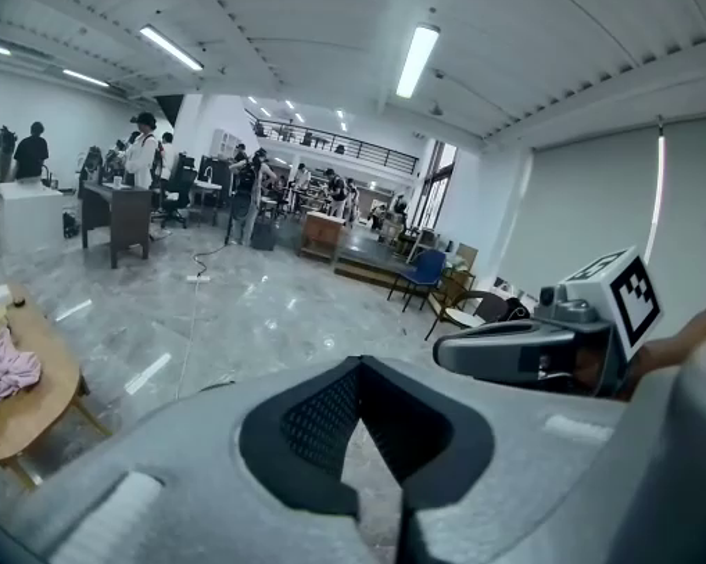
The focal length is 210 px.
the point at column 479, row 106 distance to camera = 188.9 centimeters
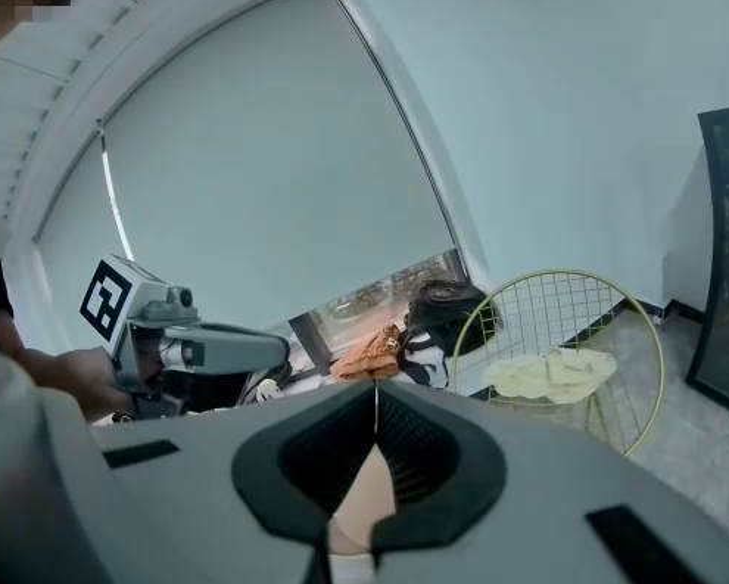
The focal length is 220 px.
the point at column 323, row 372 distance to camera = 123.7 centimeters
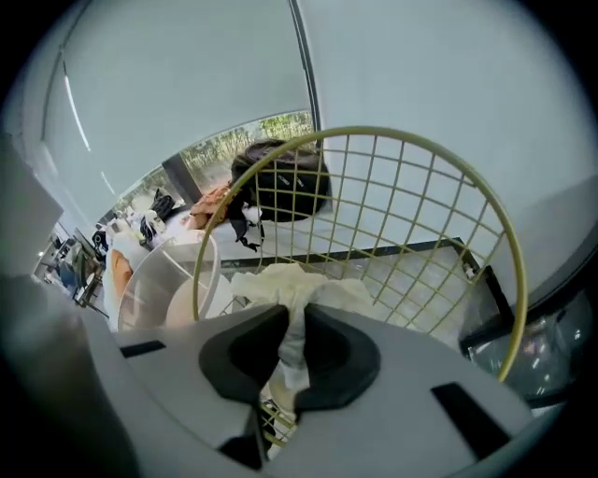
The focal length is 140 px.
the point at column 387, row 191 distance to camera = 50.1 centimeters
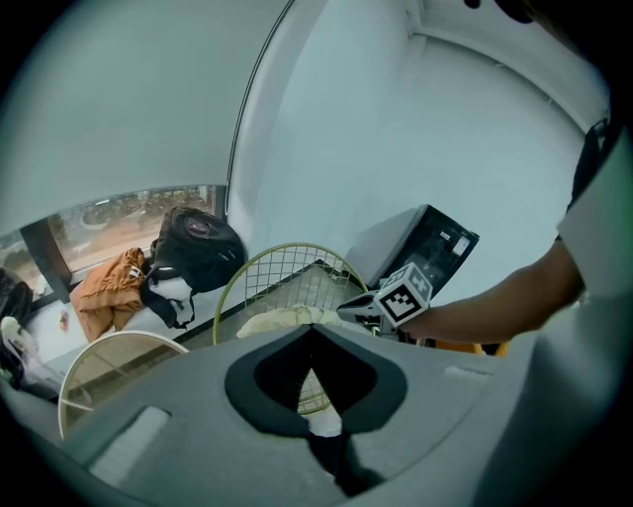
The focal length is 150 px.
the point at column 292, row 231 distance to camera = 90.5 centimeters
